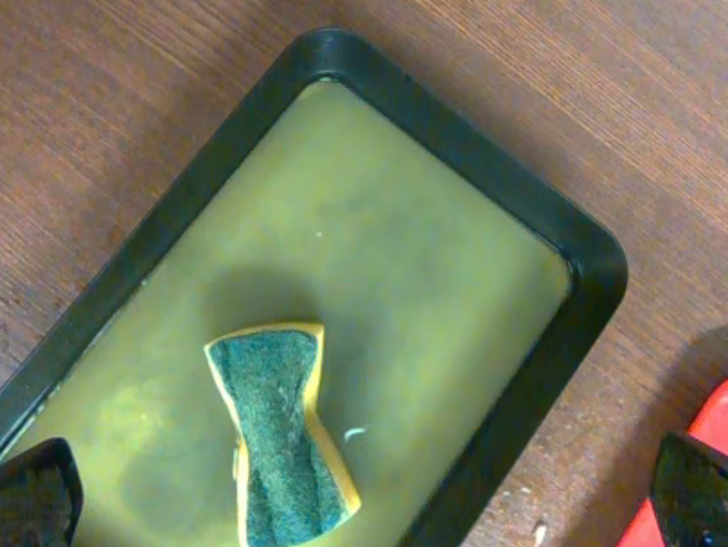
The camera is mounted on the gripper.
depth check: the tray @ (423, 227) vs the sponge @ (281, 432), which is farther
The tray.
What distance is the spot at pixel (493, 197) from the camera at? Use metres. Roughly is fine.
~0.30 metres.
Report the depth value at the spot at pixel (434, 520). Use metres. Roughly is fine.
~0.27 metres.
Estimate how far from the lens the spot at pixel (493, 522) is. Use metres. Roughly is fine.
~0.29 metres.
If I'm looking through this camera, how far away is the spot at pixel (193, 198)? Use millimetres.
~268 millimetres.
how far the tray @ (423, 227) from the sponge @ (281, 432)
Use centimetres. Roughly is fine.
~12 centimetres.
